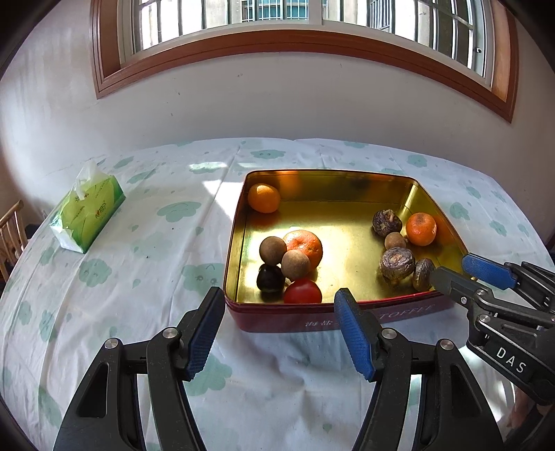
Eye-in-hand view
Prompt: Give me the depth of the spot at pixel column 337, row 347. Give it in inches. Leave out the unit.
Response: 6.1

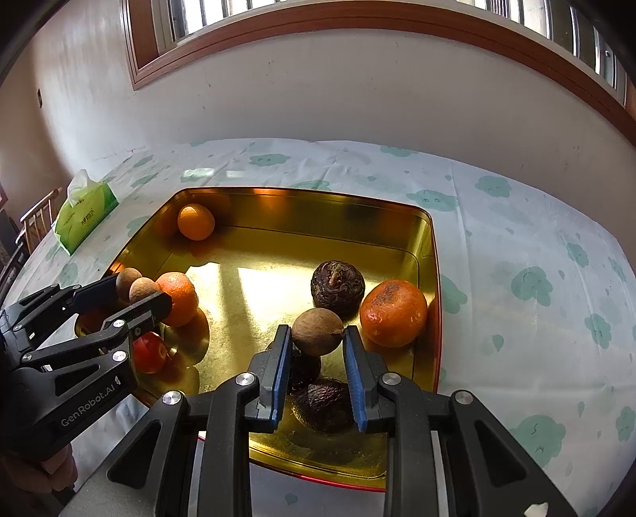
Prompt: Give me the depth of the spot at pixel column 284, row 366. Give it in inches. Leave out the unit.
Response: 3.5

